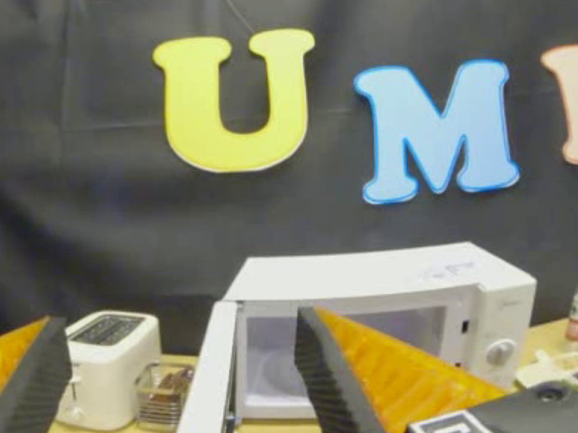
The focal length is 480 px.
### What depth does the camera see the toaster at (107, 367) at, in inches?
24.9 inches

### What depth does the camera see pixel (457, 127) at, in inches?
39.4 inches

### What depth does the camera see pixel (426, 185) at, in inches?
39.9 inches

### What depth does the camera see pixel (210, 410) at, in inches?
14.0 inches

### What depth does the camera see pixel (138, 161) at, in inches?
38.1 inches

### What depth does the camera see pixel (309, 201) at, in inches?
39.4 inches

